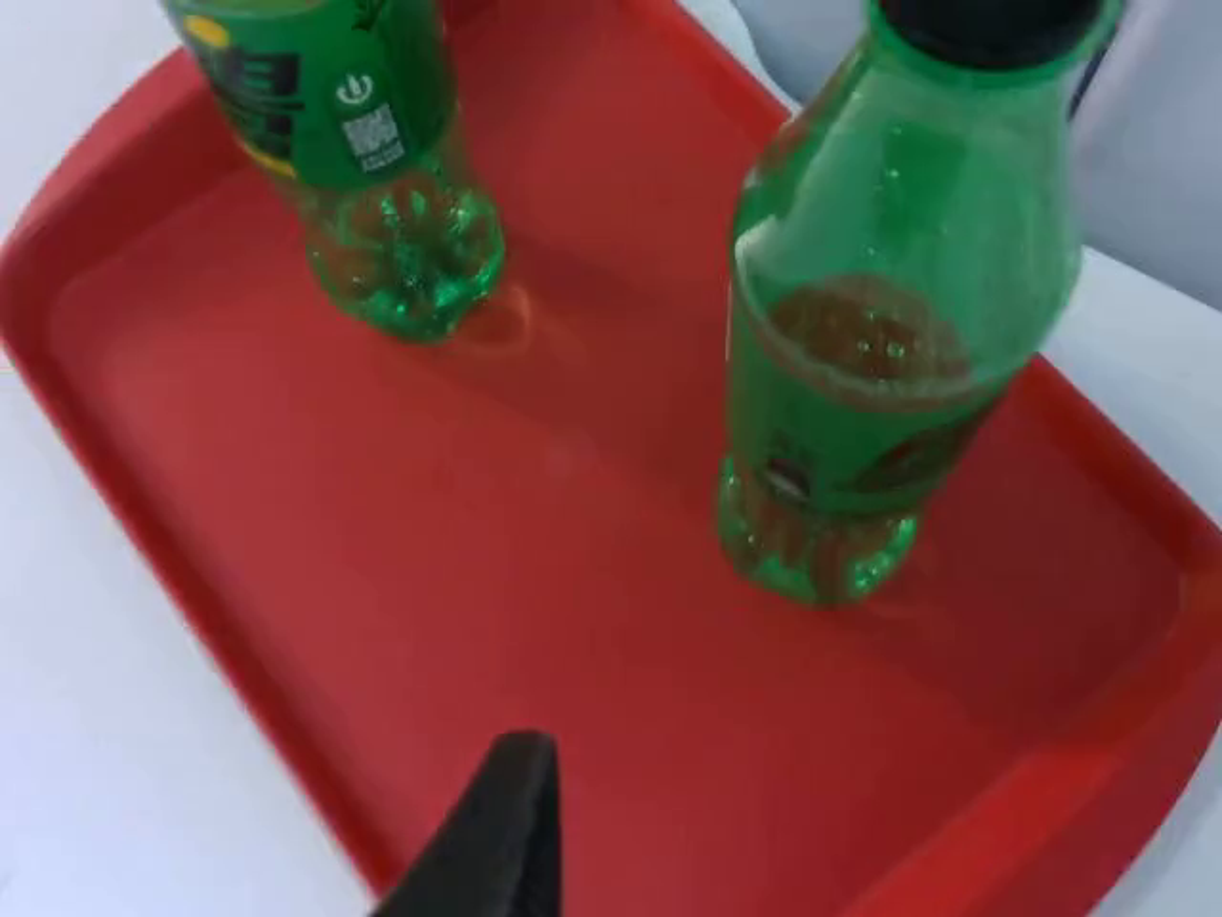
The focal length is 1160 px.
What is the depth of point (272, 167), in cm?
29.3
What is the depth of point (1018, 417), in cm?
35.9
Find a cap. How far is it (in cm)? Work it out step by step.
Pixel: (965, 33)
Edge pixels: (900, 35), (1085, 35)
Apparent span = 1085 - 900 = 185 px
Actual span ~ 2.2 cm
Depth = focal length * actual span / apparent span = 1160 * 2.2 / 185 = 13.8 cm
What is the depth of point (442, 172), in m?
0.316
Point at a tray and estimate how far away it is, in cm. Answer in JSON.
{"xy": [440, 549], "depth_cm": 36.3}
